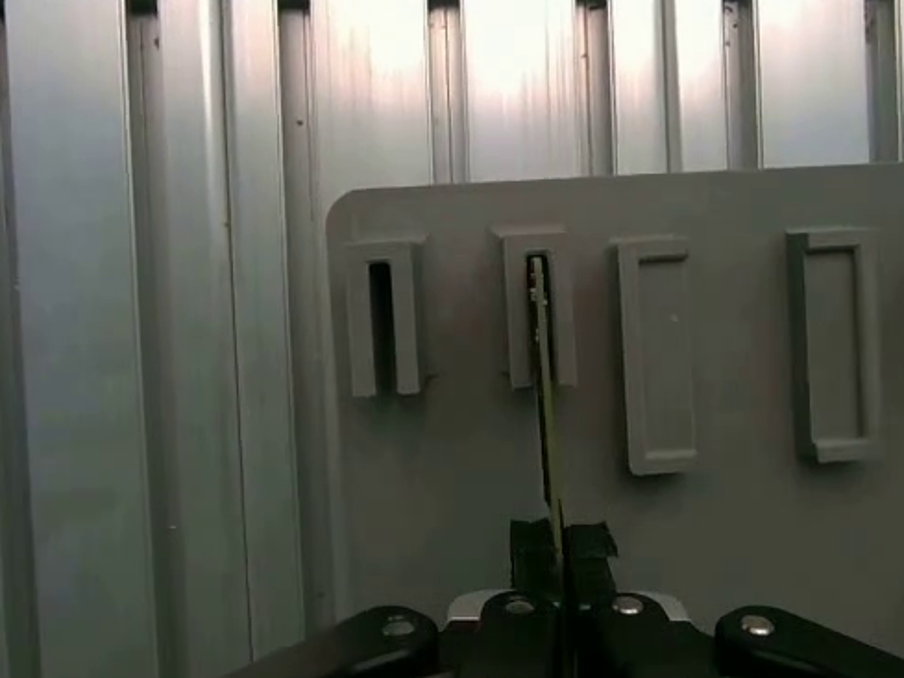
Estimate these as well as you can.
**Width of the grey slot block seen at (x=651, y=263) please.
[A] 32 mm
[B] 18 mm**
B

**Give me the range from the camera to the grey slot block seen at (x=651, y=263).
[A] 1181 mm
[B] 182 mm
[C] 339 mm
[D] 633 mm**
B

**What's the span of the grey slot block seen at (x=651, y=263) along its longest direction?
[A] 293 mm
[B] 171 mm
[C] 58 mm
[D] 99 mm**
C

